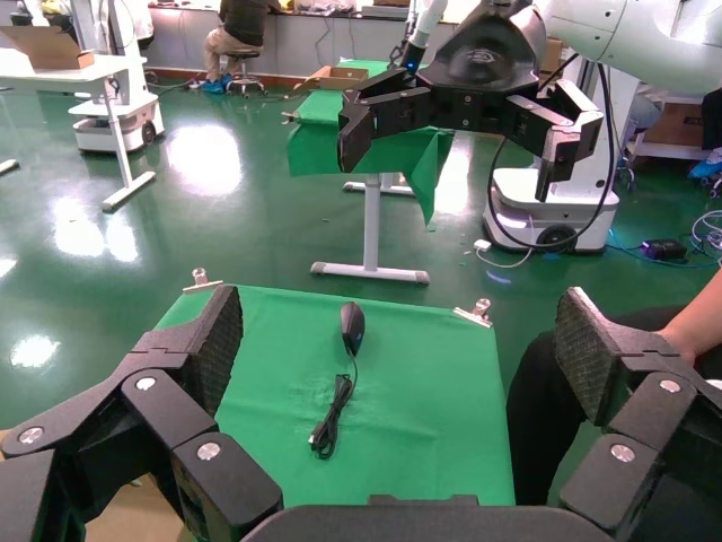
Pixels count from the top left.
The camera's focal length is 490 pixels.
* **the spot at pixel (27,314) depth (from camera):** 1987 millimeters
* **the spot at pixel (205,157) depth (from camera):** 3426 millimeters
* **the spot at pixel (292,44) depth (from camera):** 4873 millimeters
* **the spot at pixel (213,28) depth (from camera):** 4918 millimeters
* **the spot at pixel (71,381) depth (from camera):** 1700 millimeters
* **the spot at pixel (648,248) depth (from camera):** 2414 millimeters
